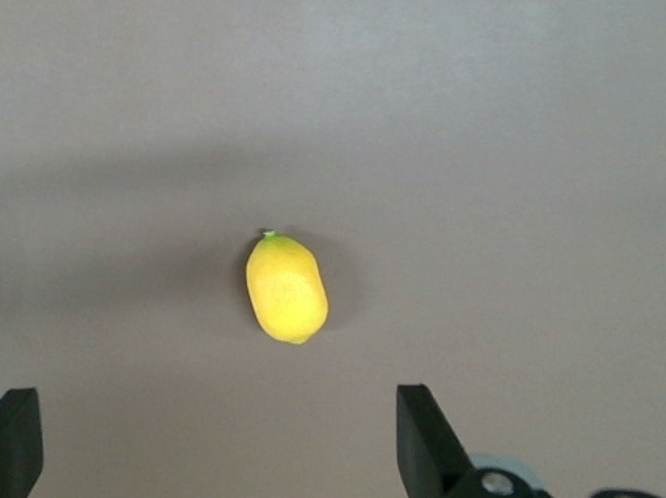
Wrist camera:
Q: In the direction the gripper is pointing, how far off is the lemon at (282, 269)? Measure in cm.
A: Approximately 29.1 cm.
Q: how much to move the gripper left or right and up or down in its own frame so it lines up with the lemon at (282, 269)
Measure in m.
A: 0.030 m right, 0.046 m down.
